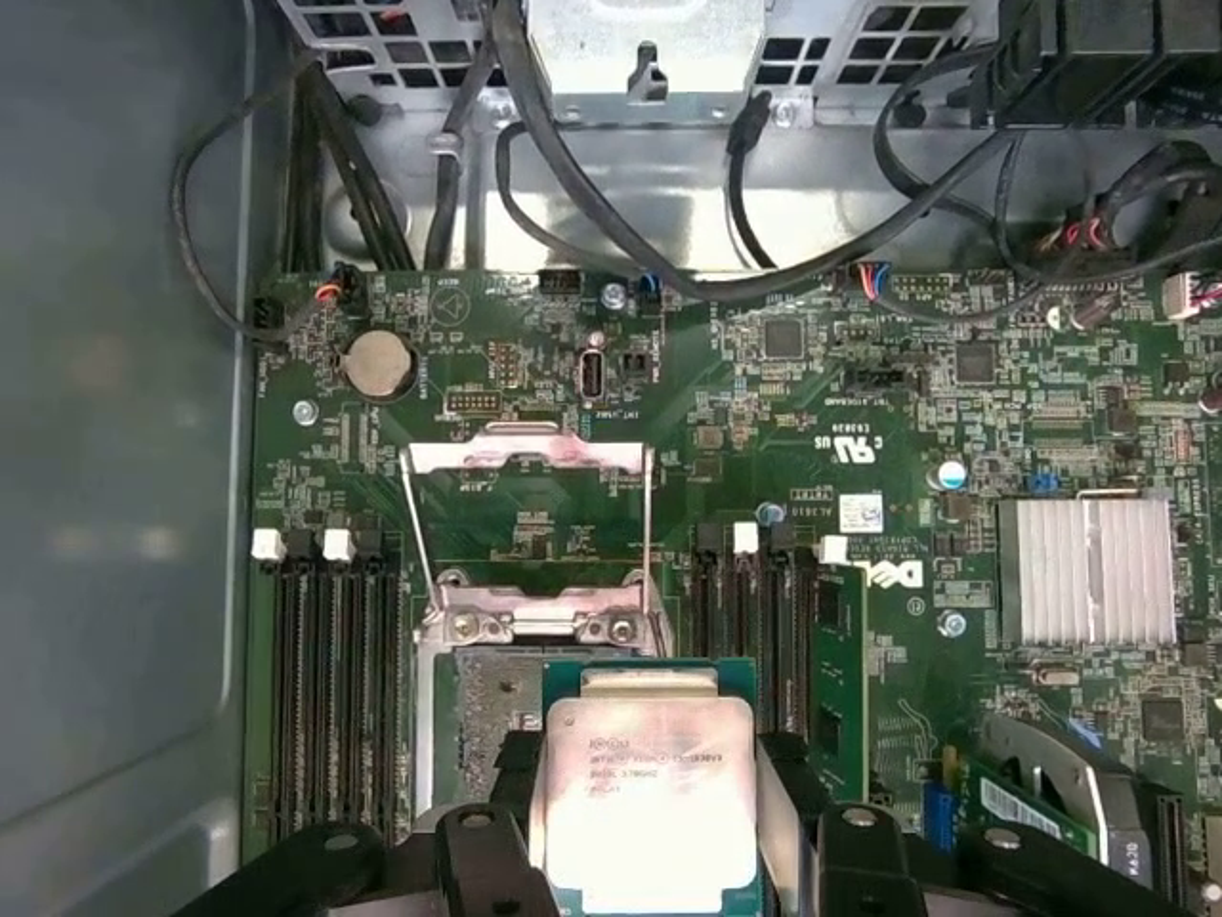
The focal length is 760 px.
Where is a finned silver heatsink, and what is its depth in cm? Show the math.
Pixel: (1089, 568)
Edges: (1002, 574), (1174, 570)
Size in pixels = √((1174 − 1002)² + (574 − 570)²) = 172 px
Real size ≈ 4.6 cm
Depth = focal length × real size ÷ size in pixels = 760 × 4.6 ÷ 172 = 20.3 cm
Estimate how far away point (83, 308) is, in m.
0.162
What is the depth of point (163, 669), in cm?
19.1
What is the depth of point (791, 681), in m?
0.220
